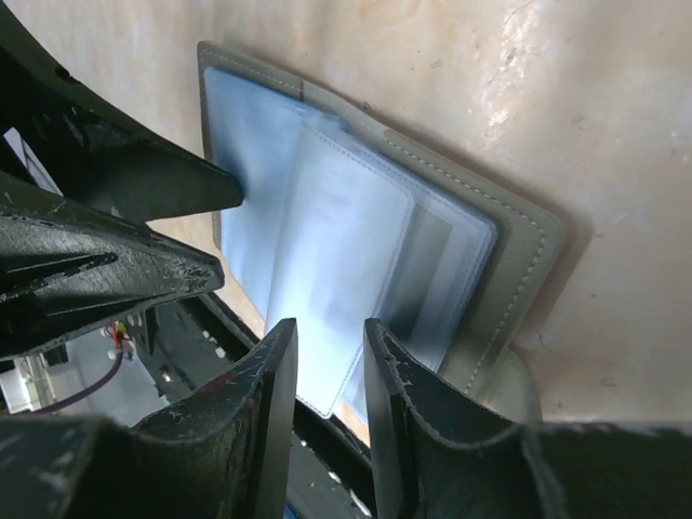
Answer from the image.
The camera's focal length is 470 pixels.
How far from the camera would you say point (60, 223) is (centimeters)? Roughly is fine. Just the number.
14

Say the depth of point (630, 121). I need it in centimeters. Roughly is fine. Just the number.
9

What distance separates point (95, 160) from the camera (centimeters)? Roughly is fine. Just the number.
19

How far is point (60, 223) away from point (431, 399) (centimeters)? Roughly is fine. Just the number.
12

